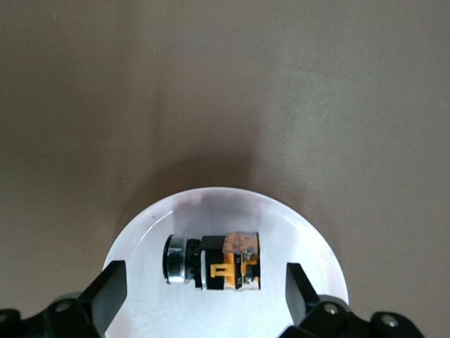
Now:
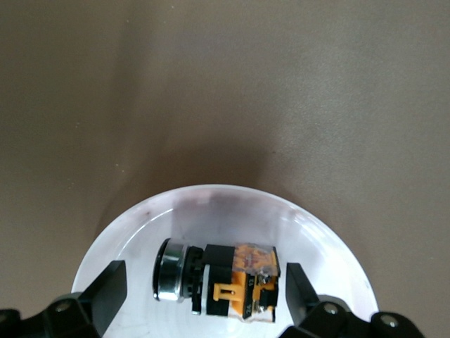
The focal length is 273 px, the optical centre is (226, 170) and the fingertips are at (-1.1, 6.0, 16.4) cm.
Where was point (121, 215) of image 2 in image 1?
[132, 221]
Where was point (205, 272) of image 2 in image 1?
[202, 256]
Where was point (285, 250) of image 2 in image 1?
[265, 234]
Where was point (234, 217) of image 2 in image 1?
[223, 213]
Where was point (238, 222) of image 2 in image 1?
[227, 216]
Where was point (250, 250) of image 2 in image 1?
[238, 237]
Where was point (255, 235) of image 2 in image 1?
[242, 225]
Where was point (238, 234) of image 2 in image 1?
[227, 225]
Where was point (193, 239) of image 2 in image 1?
[192, 233]
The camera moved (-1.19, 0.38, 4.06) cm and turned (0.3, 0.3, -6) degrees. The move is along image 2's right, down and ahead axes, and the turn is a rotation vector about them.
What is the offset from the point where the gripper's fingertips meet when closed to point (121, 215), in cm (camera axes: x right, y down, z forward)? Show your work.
In image 1: (132, 221)
Lens distortion: small
With the camera's turn undone = (132, 221) rotated by (-0.3, -0.3, 6) degrees = (125, 212)
Parallax in x = 125 - 121 = 4 px, too small to triangulate
Depth ≈ 16.2 cm
Right of the camera = (x - centre x) × depth / focal length = (121 - 226) × 16.2 / 273 = -6.2 cm
Down from the camera = (y - centre y) × depth / focal length = (215 - 170) × 16.2 / 273 = 2.7 cm
Offset = (right, down, depth) - fingertips = (-6.2, 2.7, 16.2) - (-1.1, 6.0, 16.4) = (-5.1, -3.3, -0.2) cm
Is that point where the fingertips would close? no
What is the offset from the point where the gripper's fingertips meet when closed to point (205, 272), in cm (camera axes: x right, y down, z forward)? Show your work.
In image 1: (202, 256)
Lens distortion: small
With the camera's turn undone = (202, 256) rotated by (-0.3, -0.3, 6) degrees = (192, 255)
Parallax in y = 255 - 272 = -17 px
Pixels from centre = 255 - 170 = 85 px
Depth = (focal length × move down - pixels from centre × move ahead) / parallax = (273 × 0.38 - 85 × 4.06) / (-17) = (103.74 - 345.1) / (-17) = -241.36 / (-17) = 14.2 cm
Right of the camera = (x - centre x) × depth / focal length = (205 - 226) × 14.2 / 273 = -1.1 cm
Down from the camera = (y - centre y) × depth / focal length = (272 - 170) × 14.2 / 273 = 5.3 cm
Offset = (right, down, depth) - fingertips = (-1.1, 5.3, 14.2) - (-1.1, 6.0, 16.4) = (0.0, -0.7, -2.2) cm
Is that point where the fingertips would close? yes
